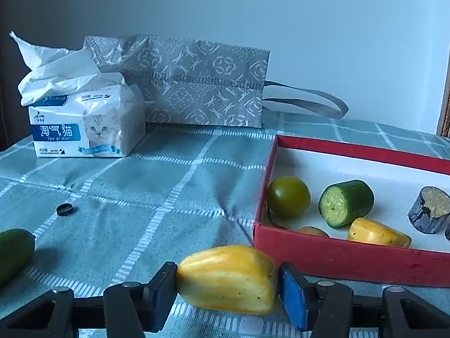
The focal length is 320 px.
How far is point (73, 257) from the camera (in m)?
0.209
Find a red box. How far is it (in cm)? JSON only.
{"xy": [394, 172], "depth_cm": 33.8}
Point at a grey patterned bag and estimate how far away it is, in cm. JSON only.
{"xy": [190, 81], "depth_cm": 45.3}
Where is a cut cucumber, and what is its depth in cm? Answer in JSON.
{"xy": [346, 201], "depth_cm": 23.8}
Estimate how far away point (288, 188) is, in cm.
25.0
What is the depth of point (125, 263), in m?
0.209
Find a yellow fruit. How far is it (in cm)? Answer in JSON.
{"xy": [235, 278], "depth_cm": 13.4}
